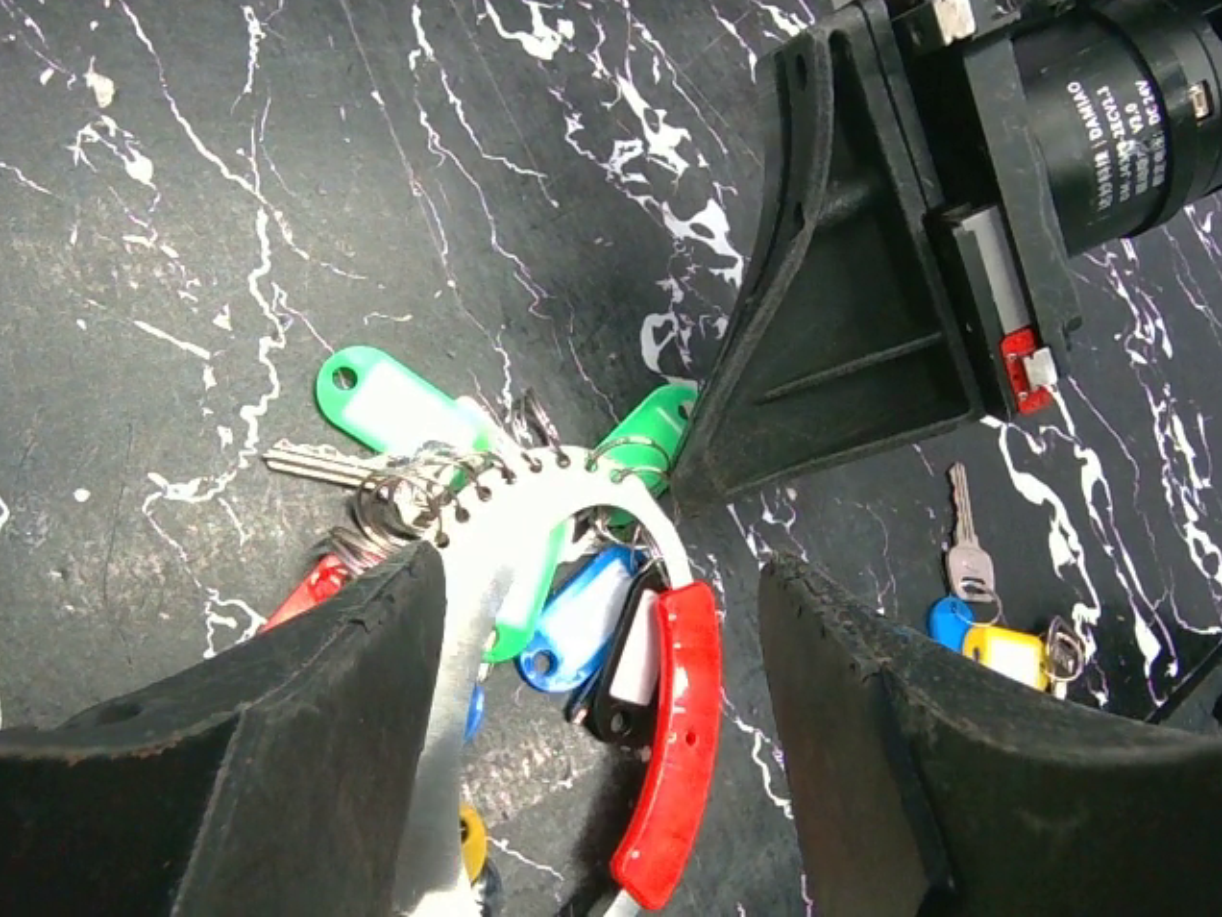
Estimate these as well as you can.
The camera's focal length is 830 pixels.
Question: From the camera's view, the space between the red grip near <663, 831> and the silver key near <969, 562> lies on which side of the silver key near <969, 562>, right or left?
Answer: Left.

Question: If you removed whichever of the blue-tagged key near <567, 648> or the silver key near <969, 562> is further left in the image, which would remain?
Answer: The silver key.

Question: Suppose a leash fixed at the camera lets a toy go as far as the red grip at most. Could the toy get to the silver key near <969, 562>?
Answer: No.

